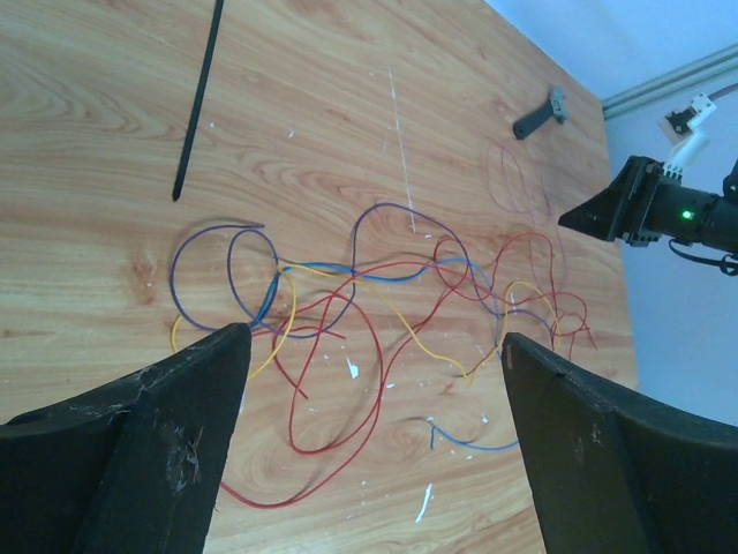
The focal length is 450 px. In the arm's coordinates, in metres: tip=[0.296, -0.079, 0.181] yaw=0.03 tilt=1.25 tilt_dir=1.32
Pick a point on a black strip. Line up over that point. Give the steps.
Black strip: pixel (196, 104)
Going straight down, the gripper lands at: (198, 366)
Offset right in the picture ≈ -0.027 m
Offset up in the picture ≈ 0.172 m
Picture right, in the arm's axes = (cos(yaw), sin(yaw)) = (cos(0.03), sin(0.03)) = (1.000, 0.030)
Picture up, in the arm's axes = (-sin(yaw), cos(yaw)) = (-0.030, 1.000)
Move = offset right · picture right + offset up · picture up = -0.027 · (1.000, 0.030) + 0.172 · (-0.030, 1.000) = (-0.032, 0.171) m
Goal = tip + move = (0.296, -0.079) + (-0.032, 0.171) = (0.264, 0.092) m
Length of the move = √((-0.032)² + 0.171²) = 0.174 m
Lined up before the move (within 0.02 m)? 0.174 ≥ 0.02, so no
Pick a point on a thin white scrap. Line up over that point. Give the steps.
Thin white scrap: pixel (429, 489)
Going straight down, the gripper lands at: (198, 366)
Offset right in the picture ≈ 0.216 m
Offset up in the picture ≈ -0.091 m
Picture right, in the arm's axes = (cos(yaw), sin(yaw)) = (cos(0.03), sin(0.03)) = (1.000, 0.030)
Picture up, in the arm's axes = (-sin(yaw), cos(yaw)) = (-0.030, 1.000)
Move = offset right · picture right + offset up · picture up = 0.216 · (1.000, 0.030) + (-0.091) · (-0.030, 1.000) = (0.219, -0.085) m
Goal = tip + move = (0.296, -0.079) + (0.219, -0.085) = (0.515, -0.164) m
Length of the move = √(0.219² + (-0.085)²) = 0.235 m
Lined up before the move (within 0.02 m)? 0.235 ≥ 0.02, so no
